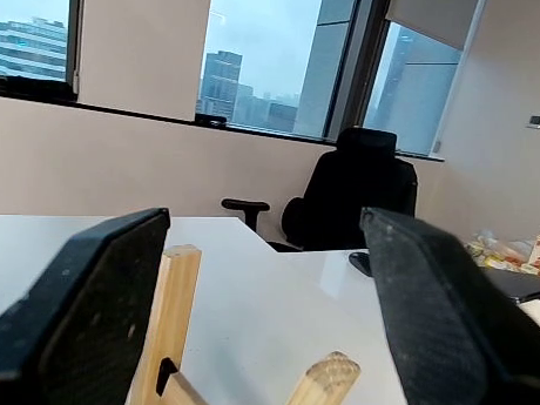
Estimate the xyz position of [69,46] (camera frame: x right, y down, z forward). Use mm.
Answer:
(-721, -564, 1292)

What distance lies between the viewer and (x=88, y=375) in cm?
6.4

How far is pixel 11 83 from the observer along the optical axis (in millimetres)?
1221

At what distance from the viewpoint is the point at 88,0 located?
120.1 cm

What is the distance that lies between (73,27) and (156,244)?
4.914 ft

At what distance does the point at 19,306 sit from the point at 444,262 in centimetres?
7.4

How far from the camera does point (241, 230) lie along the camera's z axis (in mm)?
1001

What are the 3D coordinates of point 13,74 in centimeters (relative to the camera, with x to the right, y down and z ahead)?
(-92.0, -46.1, 128.8)

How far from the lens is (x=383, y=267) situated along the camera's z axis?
0.284 ft

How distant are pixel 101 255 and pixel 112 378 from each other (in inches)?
1.01

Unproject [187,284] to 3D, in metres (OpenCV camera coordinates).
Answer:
(-0.066, 0.066, 0.288)

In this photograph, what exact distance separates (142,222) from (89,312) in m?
0.026

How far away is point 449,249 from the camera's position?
70 millimetres

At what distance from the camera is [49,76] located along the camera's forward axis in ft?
4.363

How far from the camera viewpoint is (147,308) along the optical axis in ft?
0.291

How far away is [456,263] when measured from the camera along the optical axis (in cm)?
6.7
